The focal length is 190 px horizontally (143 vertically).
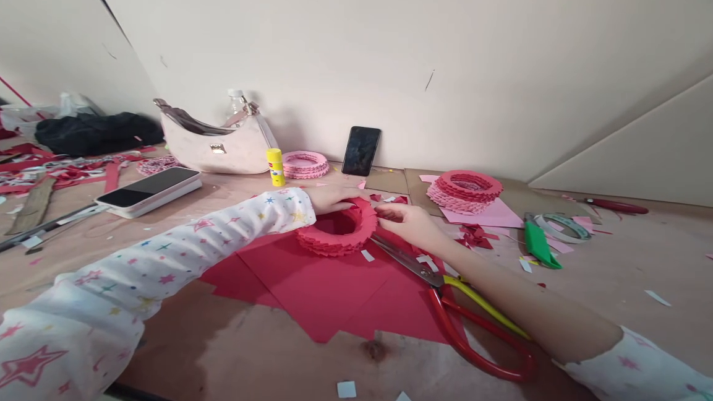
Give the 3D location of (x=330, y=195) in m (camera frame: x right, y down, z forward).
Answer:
(-0.039, -0.010, 0.276)

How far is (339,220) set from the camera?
14.31 inches

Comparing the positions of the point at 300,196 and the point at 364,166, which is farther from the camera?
the point at 364,166

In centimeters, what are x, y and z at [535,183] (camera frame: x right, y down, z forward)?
(49.3, -6.6, 60.0)

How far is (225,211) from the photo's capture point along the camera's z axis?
0.706 feet

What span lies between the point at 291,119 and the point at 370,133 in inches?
8.71

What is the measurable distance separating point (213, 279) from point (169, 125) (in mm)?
419

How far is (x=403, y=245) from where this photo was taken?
34.0cm

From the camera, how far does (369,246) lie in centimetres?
32.1

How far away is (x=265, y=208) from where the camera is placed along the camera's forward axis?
0.758 ft

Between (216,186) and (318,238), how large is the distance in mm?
325

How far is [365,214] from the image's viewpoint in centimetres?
30.4

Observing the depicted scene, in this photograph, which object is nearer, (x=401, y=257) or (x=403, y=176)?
(x=401, y=257)

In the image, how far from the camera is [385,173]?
1.864ft

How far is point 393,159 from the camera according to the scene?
583 mm

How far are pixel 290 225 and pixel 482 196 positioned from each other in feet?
1.211

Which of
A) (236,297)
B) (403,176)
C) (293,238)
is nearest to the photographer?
(236,297)

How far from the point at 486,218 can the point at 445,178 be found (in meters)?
0.139

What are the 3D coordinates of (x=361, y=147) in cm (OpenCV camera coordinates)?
(1.2, -18.2, 50.2)

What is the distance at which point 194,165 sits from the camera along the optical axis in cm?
42.7

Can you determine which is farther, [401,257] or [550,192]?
[550,192]

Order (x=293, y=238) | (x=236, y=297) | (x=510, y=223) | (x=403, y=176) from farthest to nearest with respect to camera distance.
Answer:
(x=403, y=176) > (x=510, y=223) > (x=293, y=238) > (x=236, y=297)

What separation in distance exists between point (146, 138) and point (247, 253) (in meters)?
0.734
